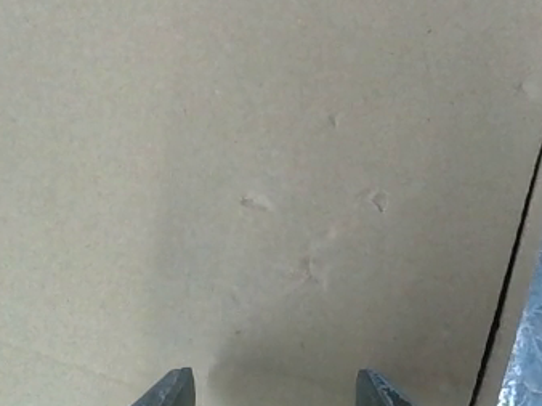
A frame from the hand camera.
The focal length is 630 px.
The box at column 95, row 151 lies ahead of the gripper tips, along the gripper axis, by 57 mm.
The side-to-side move that centers the gripper on the box at column 95, row 151 is 47 mm left.
